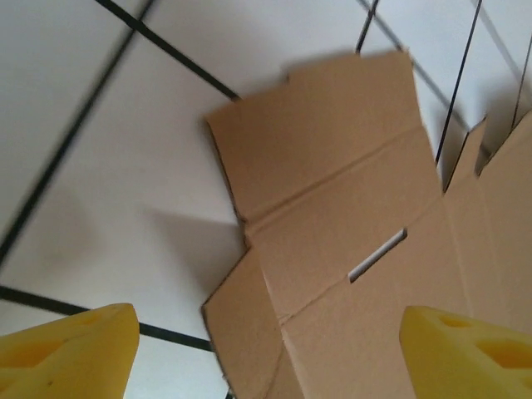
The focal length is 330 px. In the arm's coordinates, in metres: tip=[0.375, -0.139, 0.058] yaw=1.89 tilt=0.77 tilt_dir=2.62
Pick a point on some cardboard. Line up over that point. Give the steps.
Cardboard: at (326, 153)
Spot straight below the gripper: (198, 287)
Offset right in the picture ≈ 0.071 m
Offset up in the picture ≈ 0.061 m
Picture right, in the arm's axes = (cos(yaw), sin(yaw)) = (cos(1.89), sin(1.89)) = (-0.314, 0.949)
Picture up, in the arm's axes = (-sin(yaw), cos(yaw)) = (-0.949, -0.314)
Move = offset right × picture right + offset up × picture up = 0.071 × (-0.314, 0.949) + 0.061 × (-0.949, -0.314) = (-0.080, 0.048) m
Goal = tip + move = (0.375, -0.139) + (-0.080, 0.048) = (0.295, -0.091) m
Length of the move = √((-0.080)² + 0.048²) = 0.093 m
Lined up already (within 0.02 m)? 0.093 ≥ 0.02, so no
